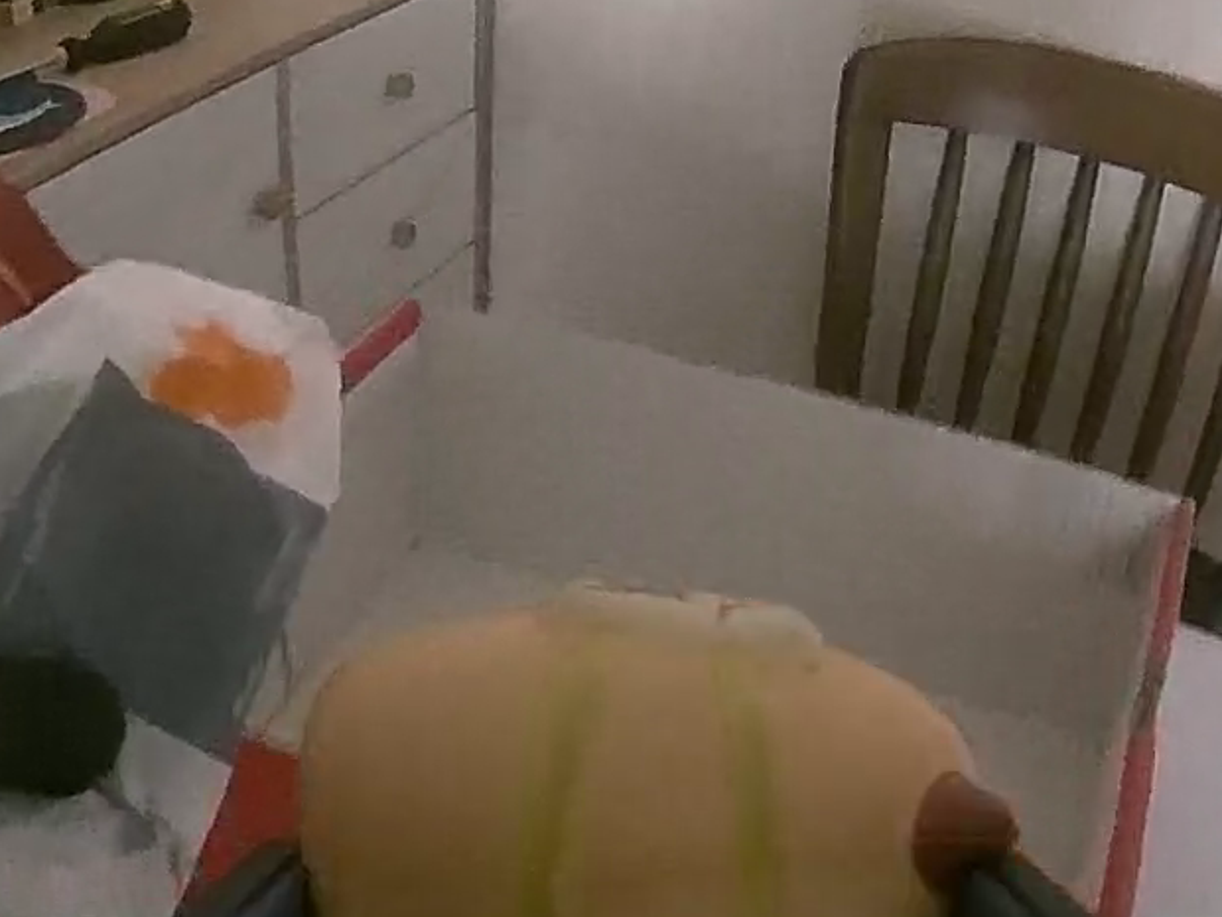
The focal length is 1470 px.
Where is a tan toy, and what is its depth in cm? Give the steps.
Pixel: (594, 811)
Opposite edges: (302, 818), (927, 803)
Apparent span = √((927 − 302)² + (818 − 803)²) = 625 px
Real span ≈ 5.6 cm
Depth = focal length × real span / apparent span = 1470 × 5.6 / 625 = 13.2 cm
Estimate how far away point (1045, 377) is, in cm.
118.0
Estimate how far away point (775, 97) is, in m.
1.181
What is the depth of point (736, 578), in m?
0.514
